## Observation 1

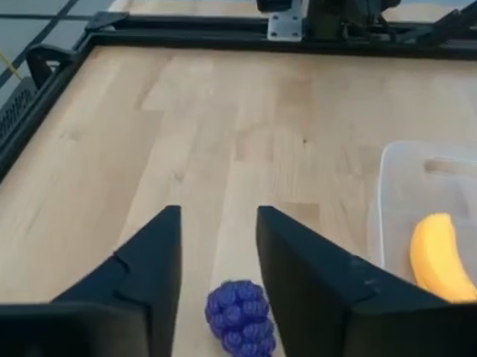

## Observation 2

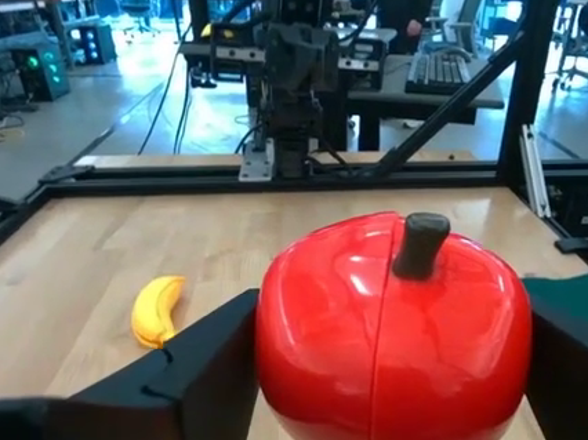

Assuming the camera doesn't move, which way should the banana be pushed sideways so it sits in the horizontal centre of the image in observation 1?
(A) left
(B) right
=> (A)
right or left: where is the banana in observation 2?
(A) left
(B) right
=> (A)
